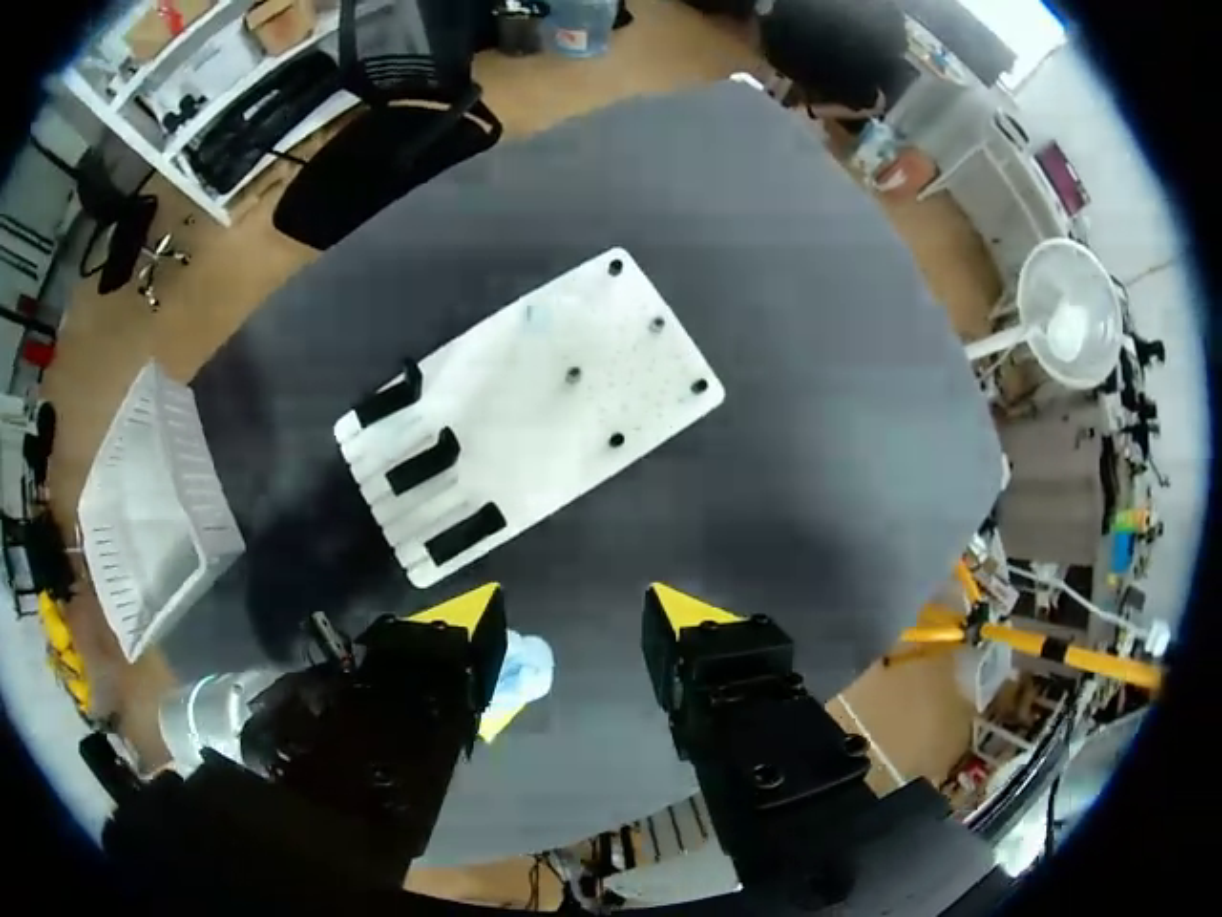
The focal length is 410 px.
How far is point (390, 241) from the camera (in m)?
0.326
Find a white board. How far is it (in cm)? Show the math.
Location: (575, 381)
Endpoints: (471, 329), (574, 497)
Apparent size = sqrt((574 - 471)^2 + (497 - 329)^2) = 197 px
True size: about 15.9 cm
Depth = focal length * true size / apparent size = 410 * 15.9 / 197 = 33.1 cm
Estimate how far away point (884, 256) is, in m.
0.353
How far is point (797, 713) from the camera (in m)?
0.062
